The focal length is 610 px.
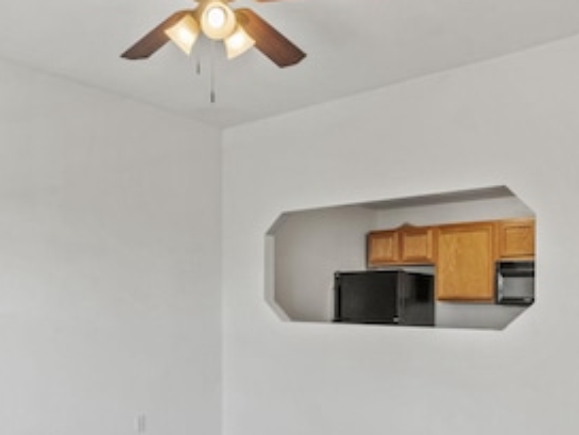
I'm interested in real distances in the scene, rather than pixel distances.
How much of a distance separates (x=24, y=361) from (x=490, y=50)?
126 inches

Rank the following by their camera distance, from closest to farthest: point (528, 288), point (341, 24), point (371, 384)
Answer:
point (341, 24)
point (371, 384)
point (528, 288)

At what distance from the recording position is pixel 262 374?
14.7 ft

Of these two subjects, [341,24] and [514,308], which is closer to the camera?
[341,24]

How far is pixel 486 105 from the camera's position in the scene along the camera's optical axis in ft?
12.0

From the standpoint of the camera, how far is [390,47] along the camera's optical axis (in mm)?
3489

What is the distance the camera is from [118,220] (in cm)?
413

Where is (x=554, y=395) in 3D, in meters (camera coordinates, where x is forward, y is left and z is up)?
(3.19, -1.39, -0.95)

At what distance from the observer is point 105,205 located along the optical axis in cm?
407

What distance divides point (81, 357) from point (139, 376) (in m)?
0.48

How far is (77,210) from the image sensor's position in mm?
3900

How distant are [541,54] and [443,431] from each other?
2.16 meters

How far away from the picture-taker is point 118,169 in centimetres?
418

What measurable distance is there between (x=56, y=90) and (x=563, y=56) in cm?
293

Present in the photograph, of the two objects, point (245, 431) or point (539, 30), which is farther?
point (245, 431)

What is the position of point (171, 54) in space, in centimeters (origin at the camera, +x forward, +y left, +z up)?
(356, 68, 90)

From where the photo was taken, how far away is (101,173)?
13.3ft

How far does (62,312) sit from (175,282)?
952mm

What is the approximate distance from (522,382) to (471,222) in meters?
1.95

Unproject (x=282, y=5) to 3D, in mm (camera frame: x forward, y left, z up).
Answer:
(2986, 48, 961)

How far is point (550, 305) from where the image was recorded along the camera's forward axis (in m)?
3.26

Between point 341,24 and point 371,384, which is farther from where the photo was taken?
point 371,384

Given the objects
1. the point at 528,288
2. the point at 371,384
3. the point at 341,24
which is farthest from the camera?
the point at 528,288
